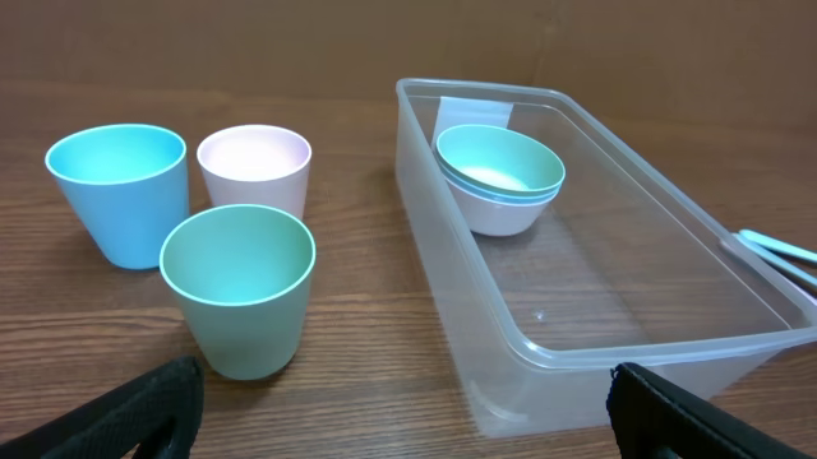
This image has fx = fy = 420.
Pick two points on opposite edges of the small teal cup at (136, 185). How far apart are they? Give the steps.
Real span ≈ 7.5 cm
Edges: (81, 220), (184, 156)
Span in the image = √((184 - 81)² + (220 - 156)²) = 121 px
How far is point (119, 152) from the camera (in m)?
0.293
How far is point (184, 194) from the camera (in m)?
0.287
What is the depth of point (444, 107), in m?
0.421
